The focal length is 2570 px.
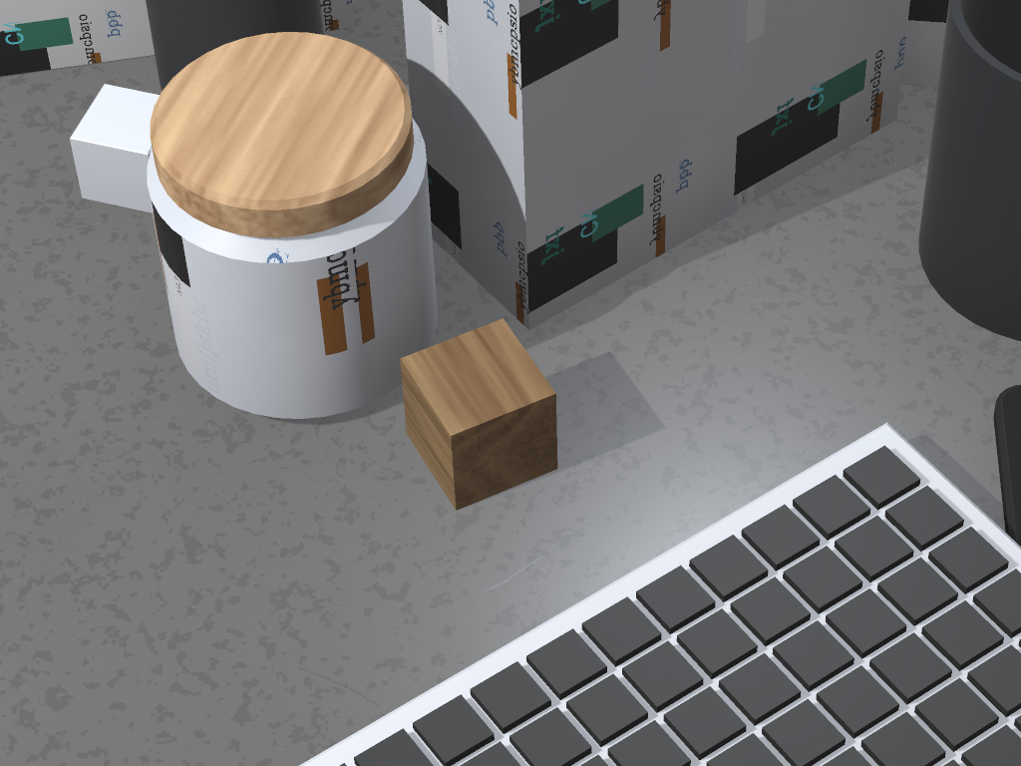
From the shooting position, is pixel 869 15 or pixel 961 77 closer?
pixel 961 77

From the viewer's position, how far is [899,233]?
0.845 metres

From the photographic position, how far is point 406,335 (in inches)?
31.01

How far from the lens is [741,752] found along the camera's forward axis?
69.2cm

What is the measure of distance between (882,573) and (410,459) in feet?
0.492

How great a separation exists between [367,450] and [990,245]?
201 mm

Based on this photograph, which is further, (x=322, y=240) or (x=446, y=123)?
(x=446, y=123)

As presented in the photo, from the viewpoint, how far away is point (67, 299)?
2.742 ft

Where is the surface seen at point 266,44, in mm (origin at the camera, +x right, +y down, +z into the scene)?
(-73, -102, 774)

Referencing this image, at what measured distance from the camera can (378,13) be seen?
927mm

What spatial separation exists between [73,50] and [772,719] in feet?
1.209

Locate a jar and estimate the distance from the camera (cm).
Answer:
[293, 223], 73.3 cm

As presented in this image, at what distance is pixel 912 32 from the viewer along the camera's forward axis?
87.5cm

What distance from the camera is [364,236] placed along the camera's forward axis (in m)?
0.745

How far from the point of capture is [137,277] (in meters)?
0.842

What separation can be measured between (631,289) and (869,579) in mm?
146

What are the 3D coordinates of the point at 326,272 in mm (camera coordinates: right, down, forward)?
(-53, -32, 746)

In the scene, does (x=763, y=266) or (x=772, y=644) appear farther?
(x=763, y=266)
